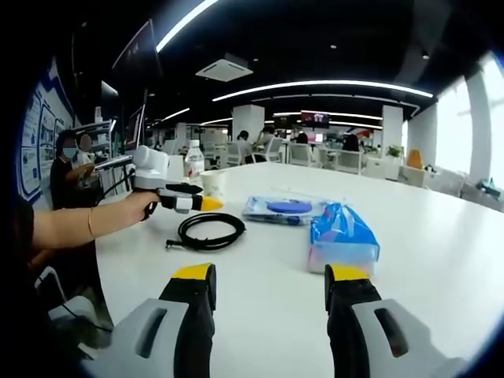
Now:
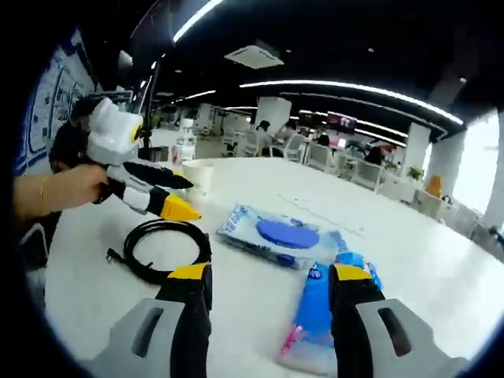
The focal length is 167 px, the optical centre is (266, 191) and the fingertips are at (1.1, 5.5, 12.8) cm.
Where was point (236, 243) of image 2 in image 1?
[257, 218]
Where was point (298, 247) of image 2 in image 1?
[299, 212]
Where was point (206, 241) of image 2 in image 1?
[238, 220]
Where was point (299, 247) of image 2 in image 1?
[300, 212]
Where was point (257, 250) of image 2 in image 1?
[274, 218]
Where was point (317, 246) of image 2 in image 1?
[312, 210]
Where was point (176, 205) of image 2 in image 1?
[211, 201]
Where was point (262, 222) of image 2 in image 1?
[270, 204]
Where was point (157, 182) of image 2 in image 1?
[191, 191]
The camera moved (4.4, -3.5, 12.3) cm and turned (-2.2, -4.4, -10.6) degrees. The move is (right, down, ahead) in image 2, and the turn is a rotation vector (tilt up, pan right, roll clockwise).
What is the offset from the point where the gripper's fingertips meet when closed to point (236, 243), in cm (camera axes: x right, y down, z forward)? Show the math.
Match in image 1: (257, 218)
Lens distortion: too large to triangulate
Depth by eye ≈ 23.3 cm
Right of the camera ≈ -4.4 cm
Down from the camera ≈ 7.6 cm
Offset = (right, down, depth) - fingertips = (-4.4, 7.6, 23.3) - (1.1, 5.5, 12.8) = (-5.5, 2.1, 10.5) cm
Between the fingers? no
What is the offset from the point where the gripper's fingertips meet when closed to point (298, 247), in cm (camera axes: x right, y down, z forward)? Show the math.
Match in image 1: (299, 212)
Lens distortion: too large to triangulate
Depth by eye ≈ 22.3 cm
Right of the camera ≈ 4.4 cm
Down from the camera ≈ 7.9 cm
Offset = (right, down, depth) - fingertips = (4.4, 7.9, 22.3) - (1.1, 5.5, 12.8) = (3.3, 2.4, 9.5) cm
Between the fingers? no
